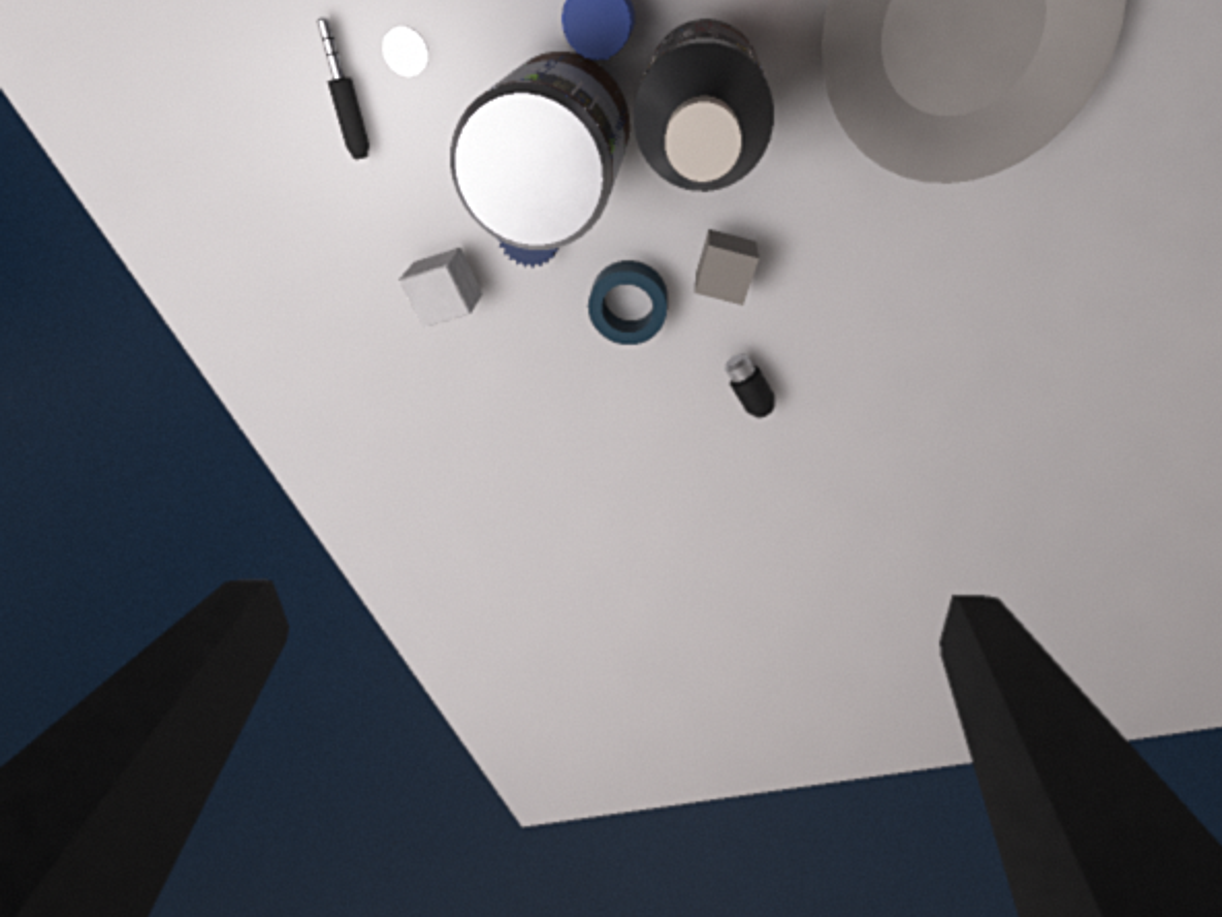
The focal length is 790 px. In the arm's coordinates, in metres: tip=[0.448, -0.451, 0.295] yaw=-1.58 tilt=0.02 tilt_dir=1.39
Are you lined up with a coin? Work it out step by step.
Coin: at (405, 50)
Going straight down, the gripper lands at: (676, 138)
Gap right in the image ≈ -0.151 m
Gap up in the image ≈ 0.014 m
Image right, in the arm's axes = (cos(yaw), sin(yaw)) = (cos(-1.58), sin(-1.58)) = (-0.009, -1.000)
Image up, in the arm's axes = (-sin(yaw), cos(yaw)) = (1.000, -0.009)
Move = gap right × image right + gap up × image up = -0.151 × (-0.009, -1.000) + 0.014 × (1.000, -0.009) = (0.015, 0.151) m
Target = tip + move = (0.448, -0.451) + (0.015, 0.151) = (0.463, -0.300) m
Distance to move = √(0.015² + 0.151²) = 0.152 m
Lined up (within 0.02 m)? 0.152 ≥ 0.02, so no
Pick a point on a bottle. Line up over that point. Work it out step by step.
Bottle: at (704, 120)
Going straight down, the gripper lands at: (676, 138)
Gap right in the image ≈ 0.011 m
Gap up in the image ≈ 0.007 m
Image right, in the arm's axes = (cos(yaw), sin(yaw)) = (cos(-1.58), sin(-1.58)) = (-0.009, -1.000)
Image up, in the arm's axes = (-sin(yaw), cos(yaw)) = (1.000, -0.009)
Move = gap right × image right + gap up × image up = 0.011 × (-0.009, -1.000) + 0.007 × (1.000, -0.009) = (0.007, -0.011) m
Target = tip + move = (0.448, -0.451) + (0.007, -0.011) = (0.455, -0.462) m
Distance to move = √(0.007² + (-0.011)²) = 0.013 m
Lined up before moving (within 0.02 m)? 0.013 < 0.02, so yes
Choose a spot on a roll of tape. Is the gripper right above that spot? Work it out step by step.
Roll of tape: at (622, 327)
Going straight down, the gripper lands at: (676, 138)
Gap right in the image ≈ -0.037 m
Gap up in the image ≈ -0.142 m
Image right, in the arm's axes = (cos(yaw), sin(yaw)) = (cos(-1.58), sin(-1.58)) = (-0.009, -1.000)
Image up, in the arm's axes = (-sin(yaw), cos(yaw)) = (1.000, -0.009)
Move = gap right × image right + gap up × image up = -0.037 × (-0.009, -1.000) + (-0.142) × (1.000, -0.009) = (-0.142, 0.038) m
Target = tip + move = (0.448, -0.451) + (-0.142, 0.038) = (0.306, -0.413) m
Distance to move = √((-0.142)² + 0.038²) = 0.147 m
Lined up (within 0.02 m)? 0.147 ≥ 0.02, so no
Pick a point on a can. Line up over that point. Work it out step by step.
Can: at (541, 151)
Going straight down, the gripper lands at: (676, 138)
Gap right in the image ≈ -0.060 m
Gap up in the image ≈ -0.014 m
Image right, in the arm's axes = (cos(yaw), sin(yaw)) = (cos(-1.58), sin(-1.58)) = (-0.009, -1.000)
Image up, in the arm's axes = (-sin(yaw), cos(yaw)) = (1.000, -0.009)
Move = gap right × image right + gap up × image up = -0.060 × (-0.009, -1.000) + (-0.014) × (1.000, -0.009) = (-0.013, 0.060) m
Target = tip + move = (0.448, -0.451) + (-0.013, 0.060) = (0.435, -0.391) m
Distance to move = √((-0.013)² + 0.060²) = 0.061 m
Lined up before moving (within 0.02 m)? 0.061 ≥ 0.02, so no
